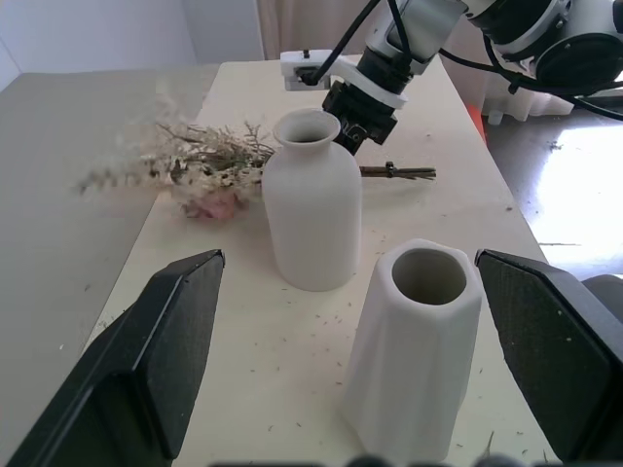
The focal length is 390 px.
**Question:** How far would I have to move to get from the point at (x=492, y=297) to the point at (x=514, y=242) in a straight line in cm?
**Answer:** 29.0 centimetres

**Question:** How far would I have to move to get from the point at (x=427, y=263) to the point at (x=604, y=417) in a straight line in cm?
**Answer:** 11.3 centimetres

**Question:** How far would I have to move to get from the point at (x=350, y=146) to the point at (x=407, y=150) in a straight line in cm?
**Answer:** 13.0 centimetres

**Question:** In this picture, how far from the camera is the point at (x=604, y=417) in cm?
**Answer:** 6.0 centimetres

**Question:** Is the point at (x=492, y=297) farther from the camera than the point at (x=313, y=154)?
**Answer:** no

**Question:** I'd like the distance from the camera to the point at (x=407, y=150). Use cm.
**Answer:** 45.9 centimetres

